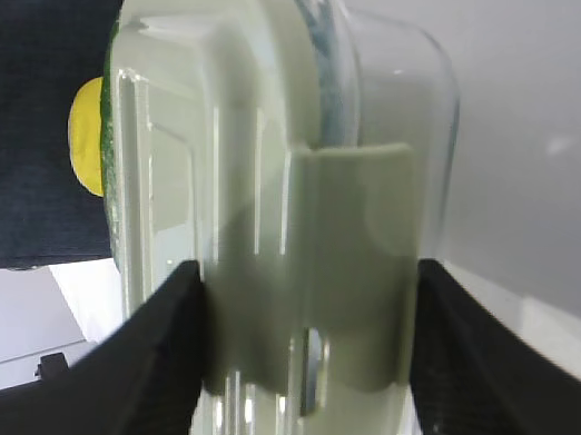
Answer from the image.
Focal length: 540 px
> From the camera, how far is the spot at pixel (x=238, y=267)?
The spot at pixel (x=238, y=267) sits 103 millimeters from the camera.
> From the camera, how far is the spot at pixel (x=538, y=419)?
The spot at pixel (x=538, y=419) sits 65 millimeters from the camera.
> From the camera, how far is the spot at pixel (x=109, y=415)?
The spot at pixel (x=109, y=415) sits 70 millimeters from the camera.
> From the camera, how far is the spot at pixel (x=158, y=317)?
The spot at pixel (x=158, y=317) sits 96 millimeters from the camera.
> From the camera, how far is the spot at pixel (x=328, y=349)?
The spot at pixel (x=328, y=349) sits 98 millimeters from the camera.
